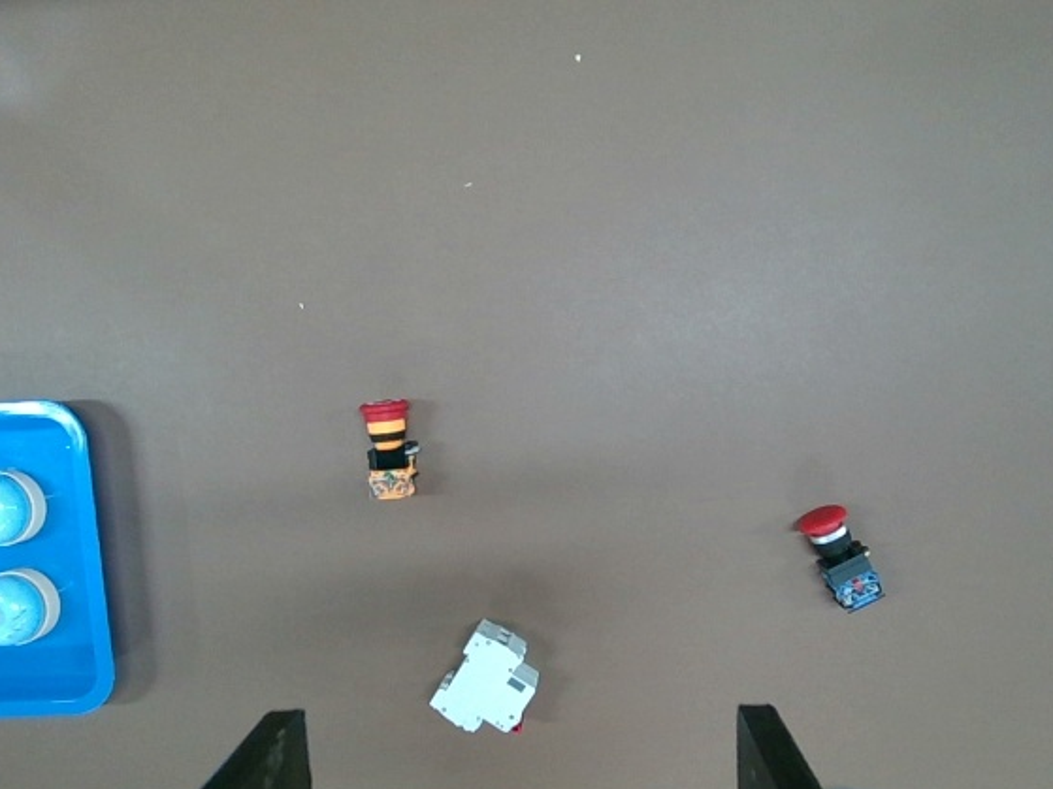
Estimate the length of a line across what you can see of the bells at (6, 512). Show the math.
Real size ≈ 6.1 cm
Edge pixels: (6, 471), (6, 545)
Size in pixels = 545 - 471 = 74 px
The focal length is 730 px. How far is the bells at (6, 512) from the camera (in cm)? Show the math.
Depth = focal length * real size / size in pixels = 730 * 6.1 / 74 = 60.2 cm
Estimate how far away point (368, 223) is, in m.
0.582
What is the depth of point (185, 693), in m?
0.633
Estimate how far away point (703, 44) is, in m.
0.553
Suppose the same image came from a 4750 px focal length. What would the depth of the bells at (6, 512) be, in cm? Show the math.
Depth = focal length * real size / size in pixels = 4750 * 6.1 / 74 = 391.6 cm
